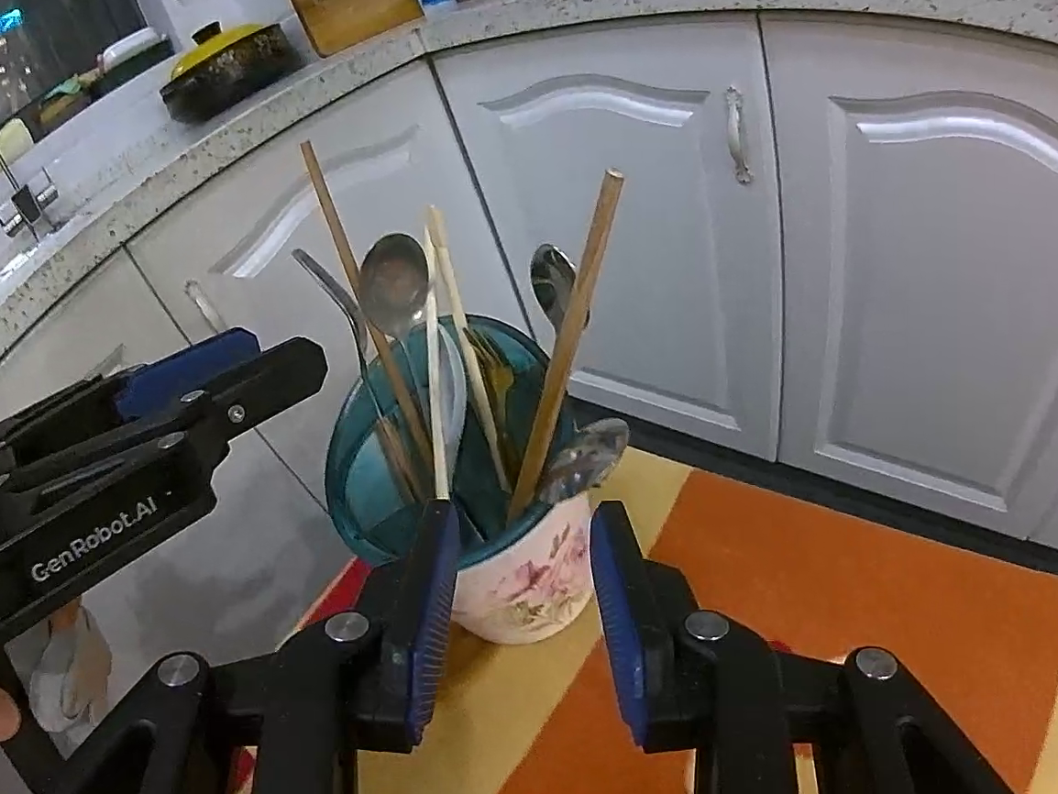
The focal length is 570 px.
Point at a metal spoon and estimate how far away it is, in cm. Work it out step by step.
Pixel: (599, 446)
Edges: (545, 502), (625, 422)
Span in the image = sqrt((625 - 545)^2 + (502 - 422)^2) = 113 px
Physical span ≈ 4.2 cm
Distance = focal length * physical span / span in the image = 570 * 4.2 / 113 = 21.2 cm
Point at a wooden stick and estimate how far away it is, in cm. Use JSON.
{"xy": [567, 339], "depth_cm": 16.8}
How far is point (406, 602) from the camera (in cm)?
8.3
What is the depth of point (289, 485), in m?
0.69
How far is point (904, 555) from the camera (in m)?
0.25
